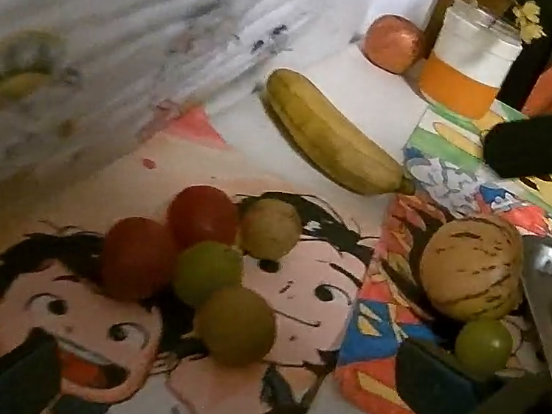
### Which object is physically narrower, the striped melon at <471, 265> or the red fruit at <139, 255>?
the red fruit

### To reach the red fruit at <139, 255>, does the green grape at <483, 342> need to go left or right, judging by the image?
left

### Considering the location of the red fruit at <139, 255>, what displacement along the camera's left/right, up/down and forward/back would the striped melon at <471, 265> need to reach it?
left by 5.4 in, up by 0.3 in and back by 1.1 in

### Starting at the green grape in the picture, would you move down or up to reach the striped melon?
up

